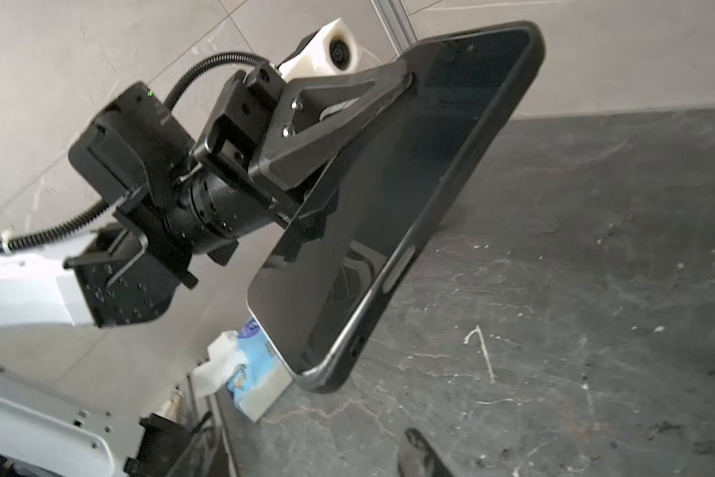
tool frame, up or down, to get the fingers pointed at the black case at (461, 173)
up

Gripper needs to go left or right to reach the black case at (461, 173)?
right

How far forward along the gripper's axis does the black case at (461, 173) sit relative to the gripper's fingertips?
approximately 5.9 centimeters

